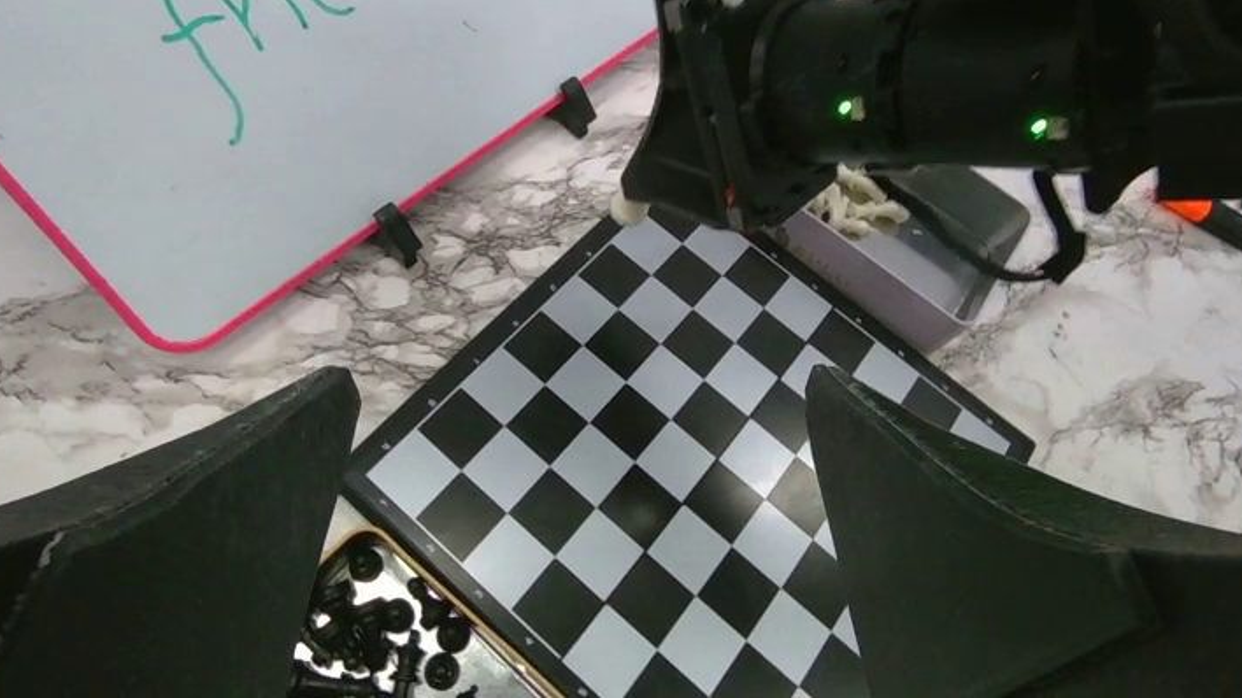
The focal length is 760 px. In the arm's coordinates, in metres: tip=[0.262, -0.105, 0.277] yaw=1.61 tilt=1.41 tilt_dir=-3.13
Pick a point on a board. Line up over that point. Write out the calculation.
Board: at (223, 44)
Going straight down, the gripper lands at: (507, 589)
Gap right in the image ~ -0.154 m
Gap up in the image ~ 0.223 m
Image right, in the arm's axes = (cos(yaw), sin(yaw)) = (cos(1.61), sin(1.61)) = (-0.039, 0.999)
Image up, in the arm's axes = (-sin(yaw), cos(yaw)) = (-0.999, -0.039)
Move = gap right * image right + gap up * image up = -0.154 * (-0.039, 0.999) + 0.223 * (-0.999, -0.039) = (-0.217, -0.163) m
Goal = tip + move = (0.262, -0.105) + (-0.217, -0.163) = (0.045, -0.268) m
Length of the move = sqrt((-0.217)**2 + (-0.163)**2) = 0.271 m
Already lined up (within 0.02 m)? 0.271 >= 0.02, so no
